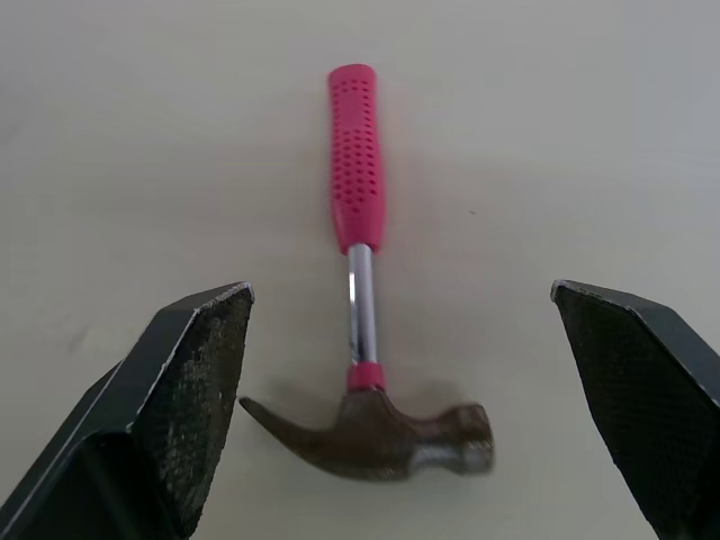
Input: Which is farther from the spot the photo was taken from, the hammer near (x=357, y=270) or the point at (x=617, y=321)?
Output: hammer near (x=357, y=270)
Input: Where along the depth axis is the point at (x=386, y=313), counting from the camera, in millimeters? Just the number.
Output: 162
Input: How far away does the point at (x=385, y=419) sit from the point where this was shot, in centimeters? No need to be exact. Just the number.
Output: 14
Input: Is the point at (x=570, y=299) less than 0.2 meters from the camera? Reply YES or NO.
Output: YES
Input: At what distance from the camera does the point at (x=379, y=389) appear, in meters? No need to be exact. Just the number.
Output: 0.14
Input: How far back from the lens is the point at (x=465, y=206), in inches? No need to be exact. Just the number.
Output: 8
